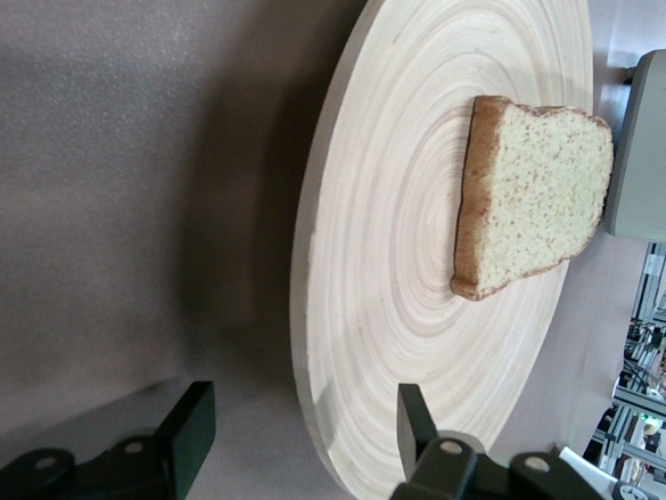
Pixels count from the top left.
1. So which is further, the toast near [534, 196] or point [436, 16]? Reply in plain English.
The farther one is the toast near [534, 196].
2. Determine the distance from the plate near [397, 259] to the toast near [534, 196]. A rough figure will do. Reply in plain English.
Looks like 124 mm.
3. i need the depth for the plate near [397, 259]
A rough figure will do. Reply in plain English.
Its depth is about 216 mm.
